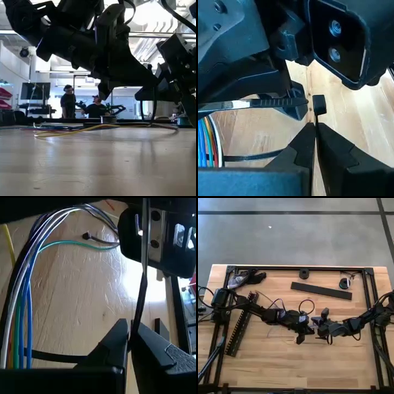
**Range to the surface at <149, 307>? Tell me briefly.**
The camera is 13.5 inches from the surface at <149, 307>.

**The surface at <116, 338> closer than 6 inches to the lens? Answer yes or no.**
Yes

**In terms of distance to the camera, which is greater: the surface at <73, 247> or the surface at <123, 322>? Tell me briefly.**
It would be the surface at <73, 247>.

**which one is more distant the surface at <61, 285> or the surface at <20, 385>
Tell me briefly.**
Farther: the surface at <61, 285>

